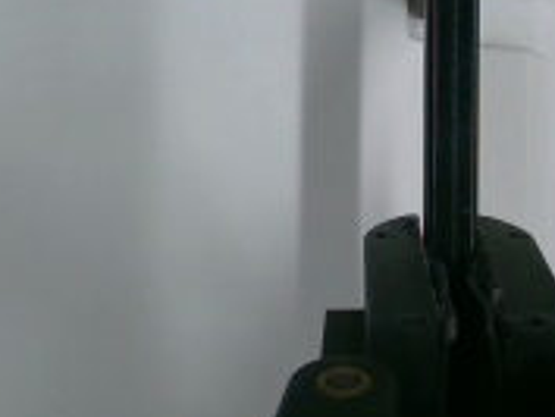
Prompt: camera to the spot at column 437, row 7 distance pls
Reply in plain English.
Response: It's 9.3 centimeters away.

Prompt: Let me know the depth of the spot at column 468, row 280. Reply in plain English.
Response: Close to 9.0 centimeters.

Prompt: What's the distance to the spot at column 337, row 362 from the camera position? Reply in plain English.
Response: Approximately 7.4 centimeters.

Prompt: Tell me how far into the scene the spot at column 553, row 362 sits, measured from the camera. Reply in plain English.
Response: 7.3 centimeters or so.

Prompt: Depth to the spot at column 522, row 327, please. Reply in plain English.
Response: About 7.4 centimeters from the camera.

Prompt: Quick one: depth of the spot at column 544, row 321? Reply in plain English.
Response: It's 7.5 centimeters away.

